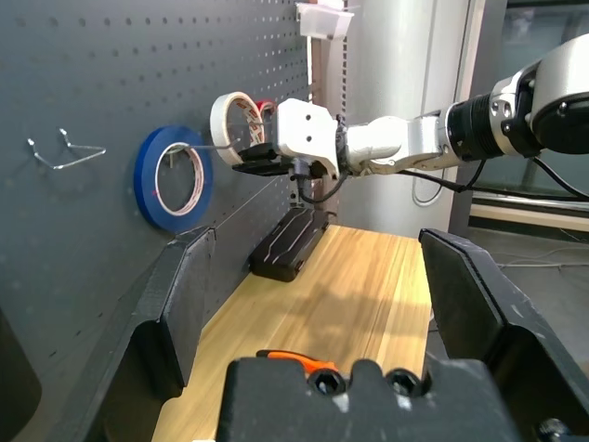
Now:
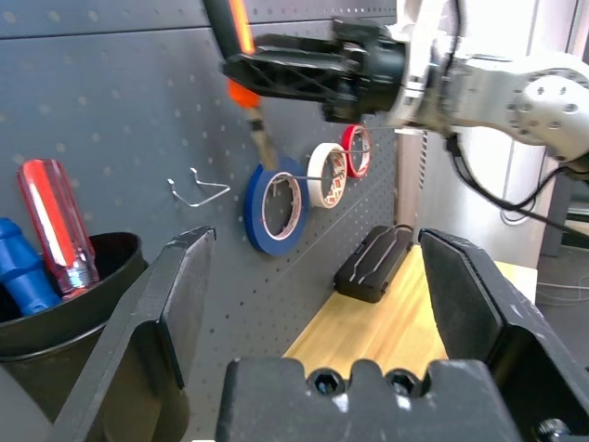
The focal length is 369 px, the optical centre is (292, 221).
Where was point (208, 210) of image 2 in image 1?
[86, 178]
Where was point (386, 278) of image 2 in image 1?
[300, 256]
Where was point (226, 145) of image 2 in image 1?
[106, 107]
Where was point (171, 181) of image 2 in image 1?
[31, 142]
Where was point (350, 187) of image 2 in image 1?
hidden
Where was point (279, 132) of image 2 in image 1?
[174, 99]
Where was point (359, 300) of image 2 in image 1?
[274, 280]
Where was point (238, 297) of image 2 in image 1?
[131, 277]
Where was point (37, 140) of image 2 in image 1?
out of view
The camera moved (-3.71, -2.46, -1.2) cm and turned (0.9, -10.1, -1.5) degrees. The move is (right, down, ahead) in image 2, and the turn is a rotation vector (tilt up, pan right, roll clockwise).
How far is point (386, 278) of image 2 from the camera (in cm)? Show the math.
Match in image 1: (300, 256)
Lens distortion: small
Corrected for the turn = (300, 256) rotated by (-0.9, 10.1, 1.5) degrees = (365, 264)
Shift in x = 365 - 386 = -21 px
Pixels from centre = 365 - 292 = 73 px
Depth = (focal length * move right - pixels from centre * move ahead) / shift = (369 * (-3.71) - 73 * (-1.2)) / (-21) = (-1368.99 - (-87.6)) / (-21) = -1281.39 / (-21) = 61.0 cm
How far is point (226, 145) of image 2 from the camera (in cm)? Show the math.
Match in image 1: (106, 107)
Lens distortion: small
Corrected for the turn = (106, 107) rotated by (-0.9, 10.1, 1.5) degrees = (185, 117)
Shift in x = 185 - 226 = -41 px
Pixels from centre = 185 - 292 = -107 px
Depth = (focal length * move right - pixels from centre * move ahead) / shift = (369 * (-3.71) - (-107) * (-1.2)) / (-41) = (-1368.99 - 128.4) / (-41) = -1497.39 / (-41) = 36.5 cm
